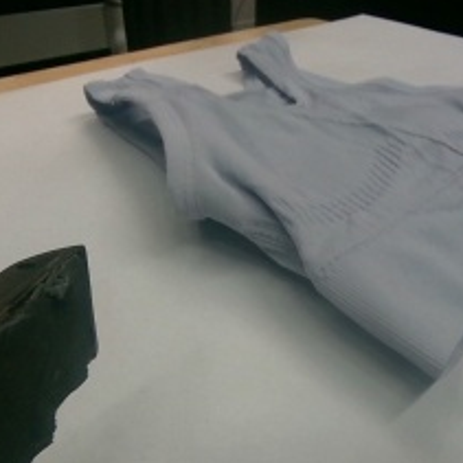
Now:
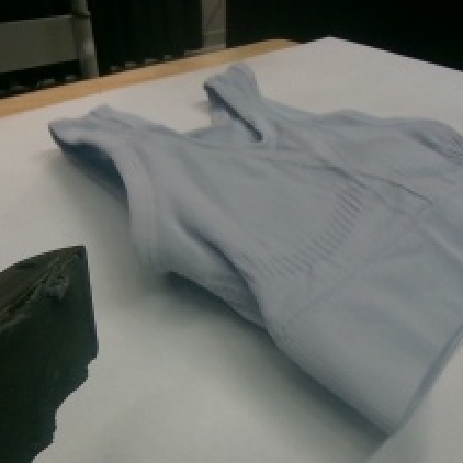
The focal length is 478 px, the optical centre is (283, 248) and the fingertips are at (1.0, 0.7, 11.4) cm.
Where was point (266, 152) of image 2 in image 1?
[302, 110]
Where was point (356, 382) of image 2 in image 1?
[399, 324]
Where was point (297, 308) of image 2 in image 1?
[336, 252]
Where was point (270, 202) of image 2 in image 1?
[307, 156]
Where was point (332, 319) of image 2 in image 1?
[373, 264]
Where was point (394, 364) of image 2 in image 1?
[438, 312]
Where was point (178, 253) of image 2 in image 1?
[215, 198]
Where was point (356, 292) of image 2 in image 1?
[397, 241]
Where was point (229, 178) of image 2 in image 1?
[265, 132]
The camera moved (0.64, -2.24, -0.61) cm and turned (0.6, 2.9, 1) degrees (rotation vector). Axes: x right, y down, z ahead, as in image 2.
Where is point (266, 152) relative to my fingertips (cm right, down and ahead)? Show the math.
In image 1: (302, 110)
Lens distortion: small
Corrected for the turn = (302, 110) rotated by (-0.6, -2.9, -1) degrees = (275, 115)
Disparity in y = 115 - 152 = -37 px
Pixels from centre = 115 - 248 = -133 px
Depth = (focal length × move down - pixels from centre × move ahead) / disparity = (478 × (-2.24) - (-133) × (-0.61)) / (-37) = (-1070.72 - 81.13) / (-37) = -1151.85 / (-37) = 31.1 cm
Right of the camera = (x - centre x) × depth / focal length = (266 - 283) × 31.1 / 478 = -1.1 cm
Down from the camera = (y - centre y) × depth / focal length = (152 - 248) × 31.1 / 478 = -6.2 cm
Offset = (right, down, depth) - fingertips = (-1.1, -6.2, 31.1) - (1.0, 0.7, 11.4) = (-2.1, -6.9, 19.7) cm
Is that point where the fingertips would close? no
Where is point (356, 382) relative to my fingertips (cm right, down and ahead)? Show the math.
In image 1: (399, 324)
Lens distortion: small
Corrected for the turn = (399, 324) rotated by (-0.6, -2.9, -1) degrees = (375, 326)
Disparity in y = 326 - 382 = -56 px
Pixels from centre = 326 - 248 = 78 px
Depth = (focal length × move down - pixels from centre × move ahead) / disparity = (478 × (-2.24) - 78 × (-0.61)) / (-56) = (-1070.72 - (-47.58)) / (-56) = -1023.14 / (-56) = 18.3 cm
Right of the camera = (x - centre x) × depth / focal length = (356 - 283) × 18.3 / 478 = 2.8 cm
Down from the camera = (y - centre y) × depth / focal length = (382 - 248) × 18.3 / 478 = 5.1 cm
Offset = (right, down, depth) - fingertips = (2.8, 5.1, 18.3) - (1.0, 0.7, 11.4) = (1.8, 4.4, 6.9) cm
Is that point where the fingertips would close? no
